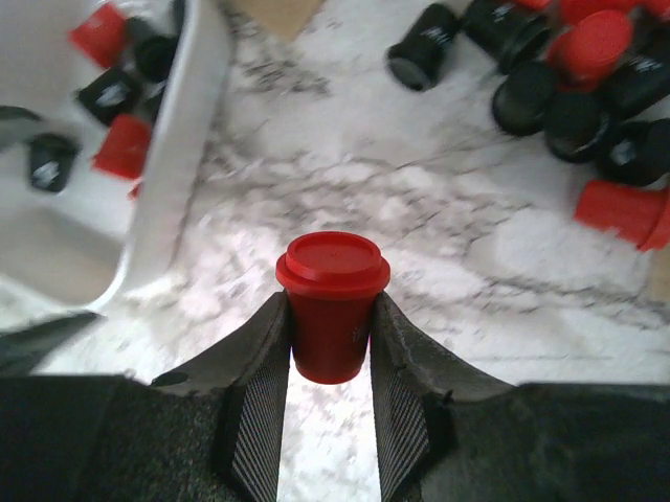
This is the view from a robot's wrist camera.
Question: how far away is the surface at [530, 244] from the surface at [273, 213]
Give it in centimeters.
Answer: Somewhere around 17.2cm.

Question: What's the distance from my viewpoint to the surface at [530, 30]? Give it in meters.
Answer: Around 0.217m.

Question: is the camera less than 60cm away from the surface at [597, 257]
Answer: yep

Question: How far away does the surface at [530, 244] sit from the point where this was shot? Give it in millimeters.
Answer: Estimated at 252mm.

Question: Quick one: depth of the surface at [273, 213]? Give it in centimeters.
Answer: The depth is 29.7cm.

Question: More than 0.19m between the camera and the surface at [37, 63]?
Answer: yep

